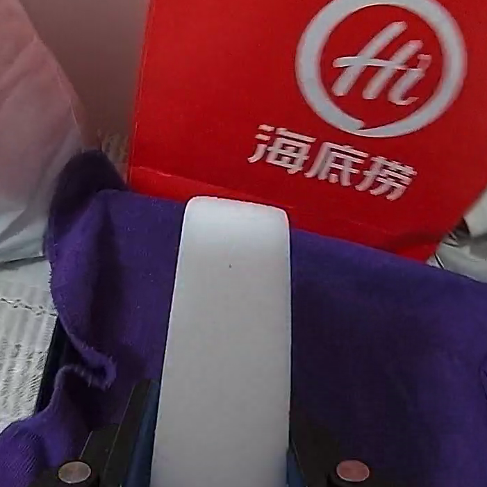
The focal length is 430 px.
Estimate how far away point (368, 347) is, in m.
0.266
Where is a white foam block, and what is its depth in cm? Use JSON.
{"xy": [219, 454], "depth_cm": 8.5}
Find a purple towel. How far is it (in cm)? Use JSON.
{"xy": [409, 359], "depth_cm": 26.8}
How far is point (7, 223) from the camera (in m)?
0.210
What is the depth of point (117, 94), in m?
0.264
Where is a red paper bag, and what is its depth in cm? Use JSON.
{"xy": [366, 23], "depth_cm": 15.6}
